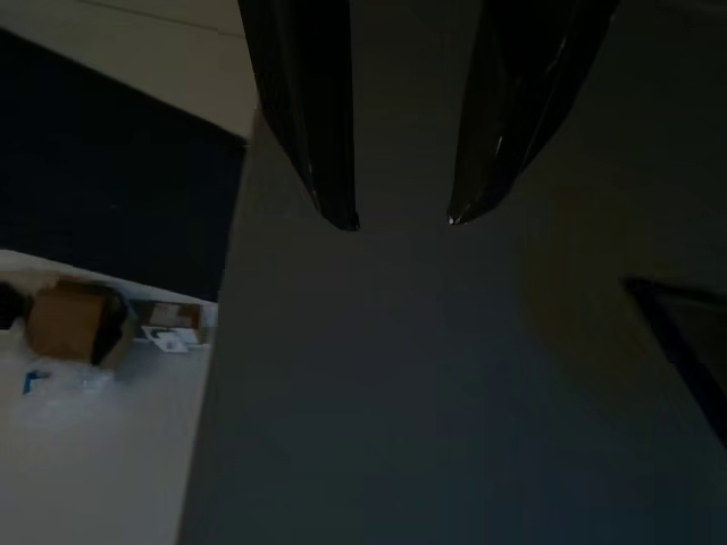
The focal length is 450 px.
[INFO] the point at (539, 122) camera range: 0.074 metres.
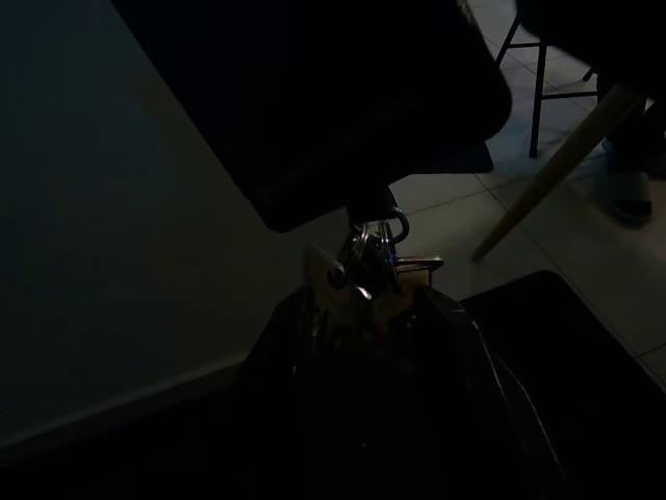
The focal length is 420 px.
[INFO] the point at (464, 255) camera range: 1.059 metres.
